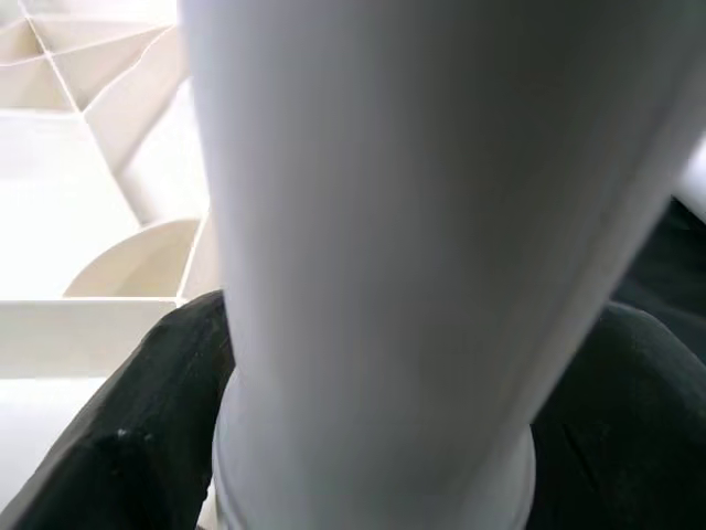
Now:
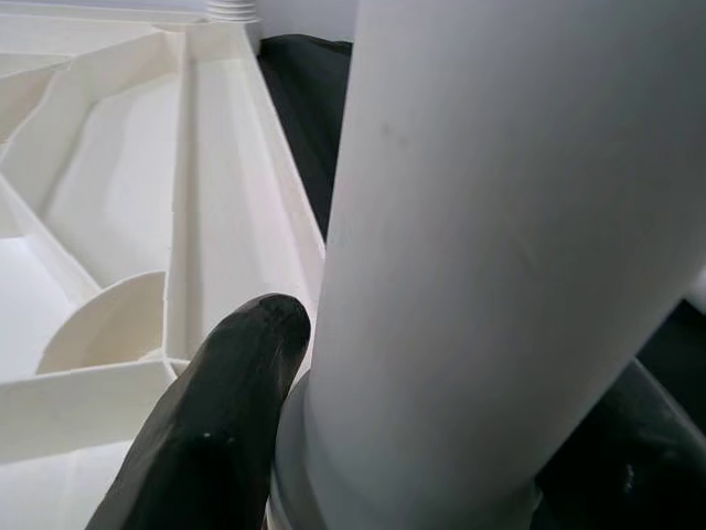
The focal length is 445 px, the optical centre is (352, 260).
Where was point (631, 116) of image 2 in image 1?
out of view
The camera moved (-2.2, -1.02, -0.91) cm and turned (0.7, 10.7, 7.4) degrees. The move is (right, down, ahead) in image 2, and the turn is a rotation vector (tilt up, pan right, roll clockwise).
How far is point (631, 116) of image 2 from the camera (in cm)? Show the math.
In image 1: out of view, so can't triangulate
Depth by eye ≈ 4.2 cm
